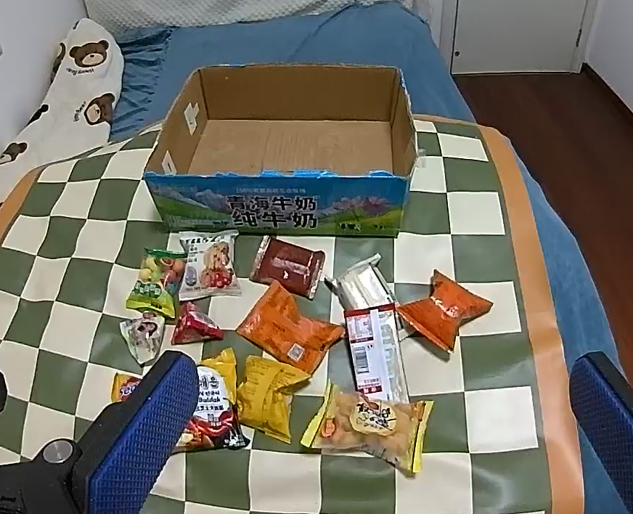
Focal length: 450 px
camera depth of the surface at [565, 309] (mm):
486
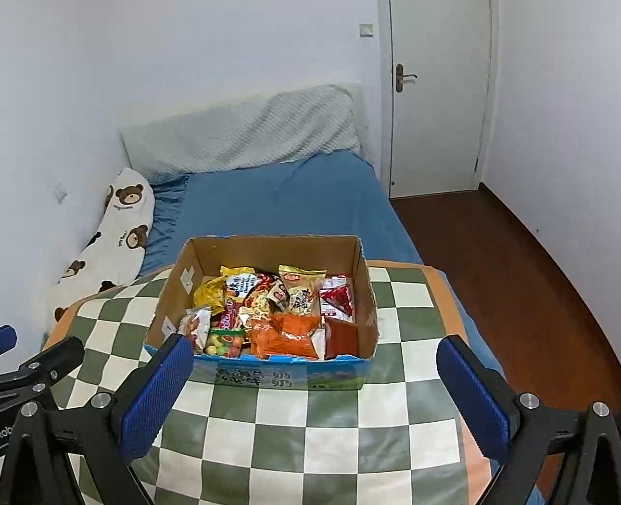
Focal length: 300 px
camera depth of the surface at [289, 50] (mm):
1346
